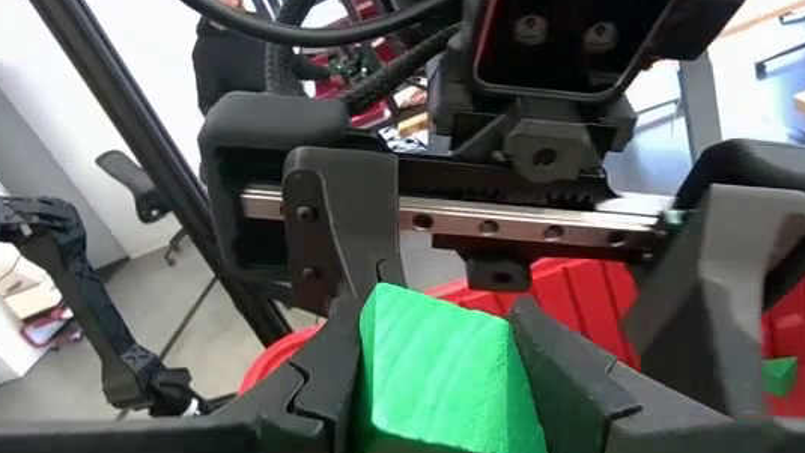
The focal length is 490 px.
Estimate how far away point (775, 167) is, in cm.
13.7
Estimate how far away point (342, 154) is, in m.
0.134
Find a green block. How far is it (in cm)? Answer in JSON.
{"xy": [780, 369], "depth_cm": 41.9}
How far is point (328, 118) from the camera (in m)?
0.142
